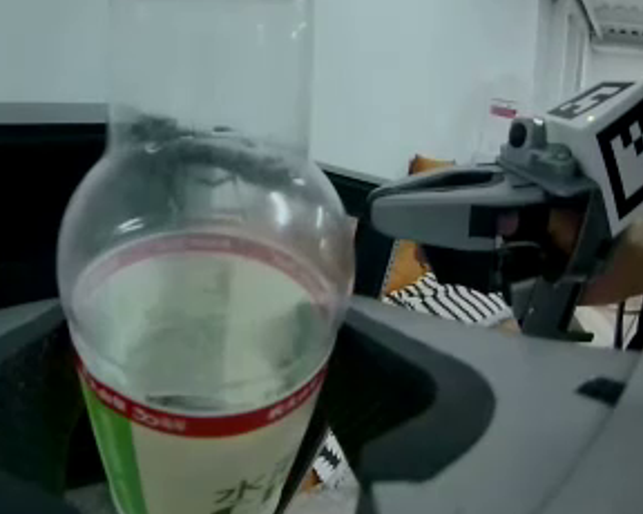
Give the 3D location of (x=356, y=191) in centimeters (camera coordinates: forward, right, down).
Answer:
(34.9, 3.6, -6.4)

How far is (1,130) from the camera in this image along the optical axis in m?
0.310

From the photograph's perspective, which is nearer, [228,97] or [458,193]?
[228,97]

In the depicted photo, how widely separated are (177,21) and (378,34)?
144.3 cm

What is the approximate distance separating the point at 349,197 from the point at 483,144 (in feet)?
7.612

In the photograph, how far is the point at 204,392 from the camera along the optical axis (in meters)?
0.086

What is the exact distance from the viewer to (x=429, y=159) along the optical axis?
179.1 centimetres

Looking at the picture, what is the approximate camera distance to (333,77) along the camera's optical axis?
1.145 metres

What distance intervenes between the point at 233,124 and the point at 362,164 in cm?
146.7

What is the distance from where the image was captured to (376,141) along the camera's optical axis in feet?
4.850

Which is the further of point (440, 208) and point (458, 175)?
point (458, 175)

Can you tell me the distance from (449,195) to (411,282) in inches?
53.83

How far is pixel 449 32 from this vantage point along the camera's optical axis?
5.173ft

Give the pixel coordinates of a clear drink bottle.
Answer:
(204, 305)

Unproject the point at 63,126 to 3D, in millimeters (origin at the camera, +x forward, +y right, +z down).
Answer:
(379, -382, -179)

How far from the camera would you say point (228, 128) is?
7.4 centimetres

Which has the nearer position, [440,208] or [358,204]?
[440,208]

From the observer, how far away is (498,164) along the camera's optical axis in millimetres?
265
